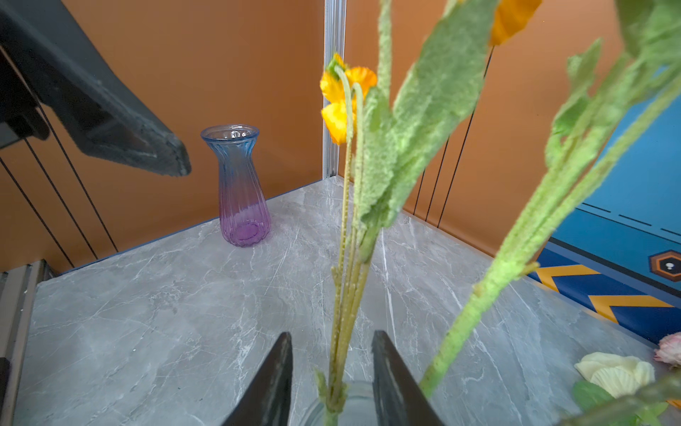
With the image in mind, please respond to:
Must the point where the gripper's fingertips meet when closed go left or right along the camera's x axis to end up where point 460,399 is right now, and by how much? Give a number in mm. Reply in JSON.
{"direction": "right", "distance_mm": 163}

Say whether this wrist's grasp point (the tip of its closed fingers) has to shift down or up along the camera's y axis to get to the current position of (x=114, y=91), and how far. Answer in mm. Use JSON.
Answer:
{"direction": "up", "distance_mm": 88}

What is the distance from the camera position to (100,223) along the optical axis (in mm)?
505

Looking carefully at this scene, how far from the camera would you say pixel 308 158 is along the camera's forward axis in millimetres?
806

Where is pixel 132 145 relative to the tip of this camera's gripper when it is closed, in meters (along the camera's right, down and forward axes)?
(-0.085, -0.075, 0.008)

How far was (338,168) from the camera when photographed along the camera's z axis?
86.7cm

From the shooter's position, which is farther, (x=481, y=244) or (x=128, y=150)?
(x=481, y=244)

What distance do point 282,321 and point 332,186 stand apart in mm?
451

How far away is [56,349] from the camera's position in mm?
332

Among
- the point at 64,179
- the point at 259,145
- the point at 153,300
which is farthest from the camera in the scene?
the point at 259,145

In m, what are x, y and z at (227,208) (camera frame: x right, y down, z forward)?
(-0.209, 0.006, 0.478)

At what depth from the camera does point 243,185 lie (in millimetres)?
464

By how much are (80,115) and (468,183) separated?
1.995 feet

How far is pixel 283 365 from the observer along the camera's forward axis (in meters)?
0.08

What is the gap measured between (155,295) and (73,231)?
0.25 meters

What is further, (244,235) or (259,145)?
(259,145)

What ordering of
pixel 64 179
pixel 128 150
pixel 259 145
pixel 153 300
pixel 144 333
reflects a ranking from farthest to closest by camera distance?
1. pixel 259 145
2. pixel 64 179
3. pixel 153 300
4. pixel 144 333
5. pixel 128 150

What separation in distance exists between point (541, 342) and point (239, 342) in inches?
17.99

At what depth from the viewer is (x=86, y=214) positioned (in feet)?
1.58

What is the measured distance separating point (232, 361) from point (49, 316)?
31.1 cm

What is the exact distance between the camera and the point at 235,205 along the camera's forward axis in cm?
47.7

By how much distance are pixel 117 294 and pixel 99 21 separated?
0.43 metres

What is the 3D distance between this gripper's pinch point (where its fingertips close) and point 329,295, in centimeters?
34.2

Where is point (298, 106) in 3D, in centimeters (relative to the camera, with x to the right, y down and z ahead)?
(-10.1, -27.5, 70.5)

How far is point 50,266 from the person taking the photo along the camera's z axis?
1.561 ft

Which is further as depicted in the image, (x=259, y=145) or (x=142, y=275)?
(x=259, y=145)

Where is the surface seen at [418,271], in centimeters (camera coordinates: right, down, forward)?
(17.2, 12.2, 47.6)
